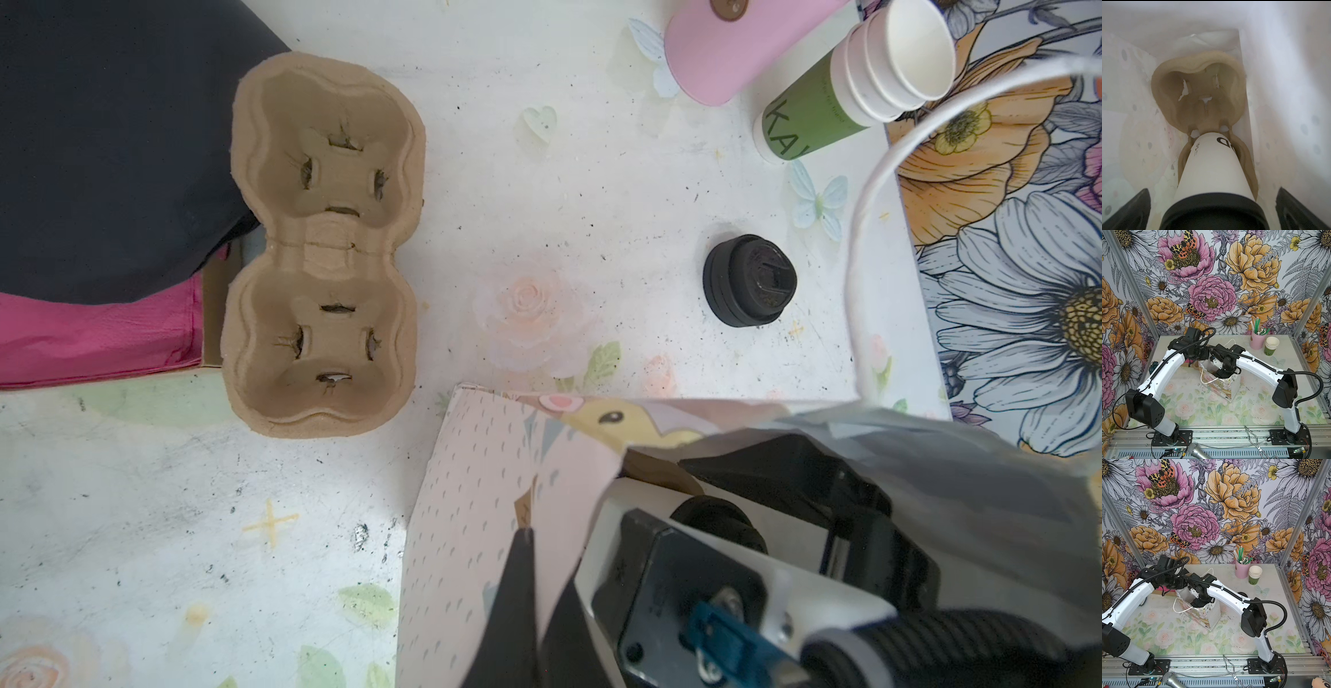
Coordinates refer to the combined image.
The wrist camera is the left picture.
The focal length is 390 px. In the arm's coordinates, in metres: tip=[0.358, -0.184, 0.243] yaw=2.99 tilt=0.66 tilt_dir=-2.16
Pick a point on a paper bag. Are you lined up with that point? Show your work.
Paper bag: pixel (477, 505)
Going straight down, the gripper lands at: (503, 513)
Error right in the image ≈ -0.003 m
Error up in the image ≈ -0.006 m, after correcting for the viewing angle (in raw pixels, the point is above the landing spot)
Image right, in the arm's axes = (cos(yaw), sin(yaw)) = (cos(2.99), sin(2.99)) = (-0.989, 0.151)
Image up, in the arm's axes = (-sin(yaw), cos(yaw)) = (-0.151, -0.989)
Move = error right · image right + error up · image up = -0.003 · (-0.989, 0.151) + (-0.006) · (-0.151, -0.989) = (0.004, 0.005) m
Goal = tip + move = (0.358, -0.184) + (0.004, 0.005) = (0.362, -0.179) m
Length of the move = √(0.004² + 0.005²) = 0.006 m
Lined up (within 0.02 m)? 0.006 < 0.02, so yes
